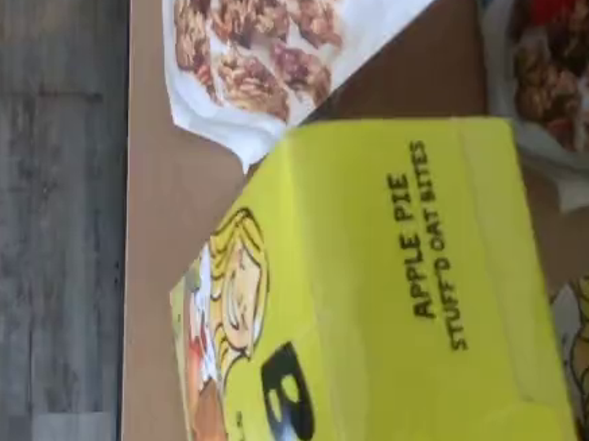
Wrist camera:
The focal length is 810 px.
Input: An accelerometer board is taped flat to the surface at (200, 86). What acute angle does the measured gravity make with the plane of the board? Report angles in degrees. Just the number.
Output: 9
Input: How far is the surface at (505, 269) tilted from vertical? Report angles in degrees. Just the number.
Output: 87
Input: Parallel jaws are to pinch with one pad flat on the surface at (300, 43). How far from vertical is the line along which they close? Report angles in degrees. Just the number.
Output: 89
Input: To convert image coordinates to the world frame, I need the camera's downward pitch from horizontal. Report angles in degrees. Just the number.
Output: 67
